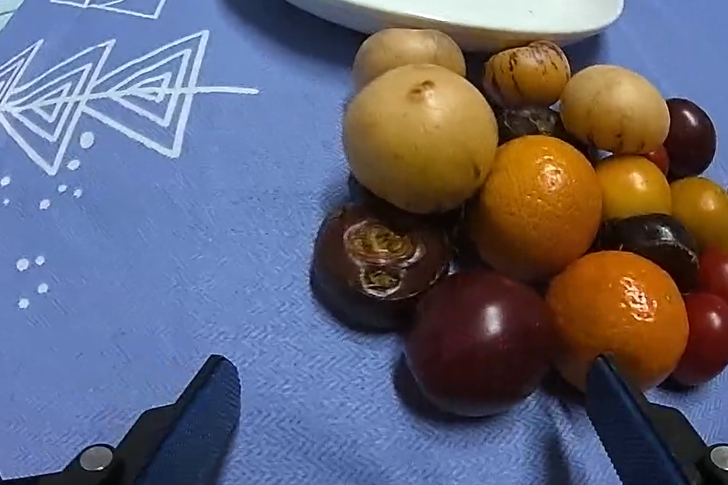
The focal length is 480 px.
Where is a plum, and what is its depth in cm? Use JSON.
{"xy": [478, 342], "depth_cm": 11.2}
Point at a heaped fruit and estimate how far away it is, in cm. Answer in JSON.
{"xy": [536, 206], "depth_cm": 13.6}
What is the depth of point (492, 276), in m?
0.125
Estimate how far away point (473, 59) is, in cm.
23.5
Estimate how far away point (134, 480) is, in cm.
6.3
